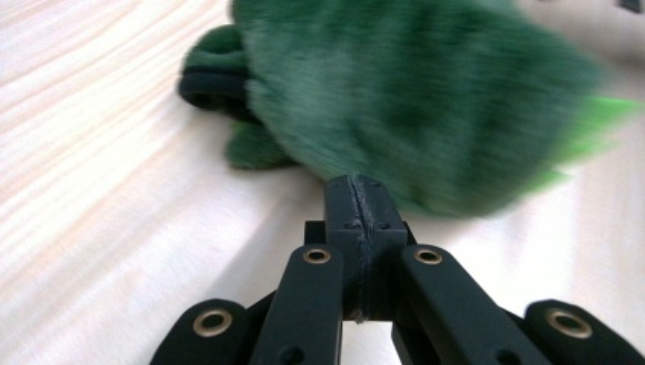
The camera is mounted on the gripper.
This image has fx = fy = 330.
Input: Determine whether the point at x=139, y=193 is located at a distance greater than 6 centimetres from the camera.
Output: Yep
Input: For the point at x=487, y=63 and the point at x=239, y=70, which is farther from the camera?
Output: point at x=239, y=70
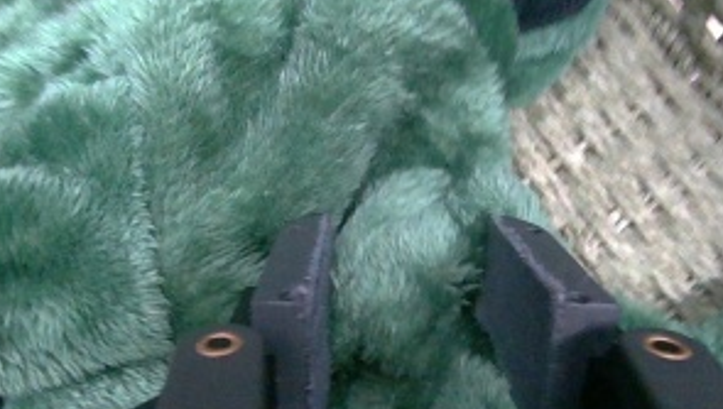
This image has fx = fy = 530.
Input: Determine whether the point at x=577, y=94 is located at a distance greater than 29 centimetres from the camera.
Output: Nope
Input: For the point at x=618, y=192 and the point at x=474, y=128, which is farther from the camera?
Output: point at x=618, y=192
